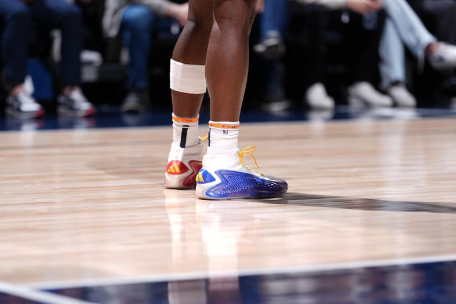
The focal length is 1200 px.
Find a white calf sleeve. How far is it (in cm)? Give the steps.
Position in the image: (187, 77)
Endpoints: (170, 71), (206, 85)
Apparent size = √((206 − 170)² + (85 − 71)²) = 39 px
Actual size ≈ 13.1 cm
Depth = focal length × actual size / apparent size = 1200 × 13.1 / 39 = 403.1 cm
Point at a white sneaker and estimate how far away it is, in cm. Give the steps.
Position in the image: (235, 179)
Endpoints: (198, 173), (287, 186)
Apparent size = √((287 − 198)² + (186 − 173)²) = 90 px
Actual size ≈ 28.7 cm
Depth = focal length × actual size / apparent size = 1200 × 28.7 / 90 = 382.7 cm
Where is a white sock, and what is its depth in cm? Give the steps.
Position in the image: (223, 137)
Endpoints: (214, 154), (231, 121)
Apparent size = √((231 − 214)² + (154 − 121)²) = 37 px
Actual size ≈ 11.7 cm
Depth = focal length × actual size / apparent size = 1200 × 11.7 / 37 = 379.5 cm
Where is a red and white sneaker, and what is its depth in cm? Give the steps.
Position in the image: (183, 166)
Endpoints: (172, 188), (199, 138)
Apparent size = √((199 − 172)² + (188 − 138)²) = 57 px
Actual size ≈ 19.1 cm
Depth = focal length × actual size / apparent size = 1200 × 19.1 / 57 = 402.1 cm
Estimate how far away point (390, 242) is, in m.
3.190
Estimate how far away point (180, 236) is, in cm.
328.0
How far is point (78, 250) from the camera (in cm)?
313.3
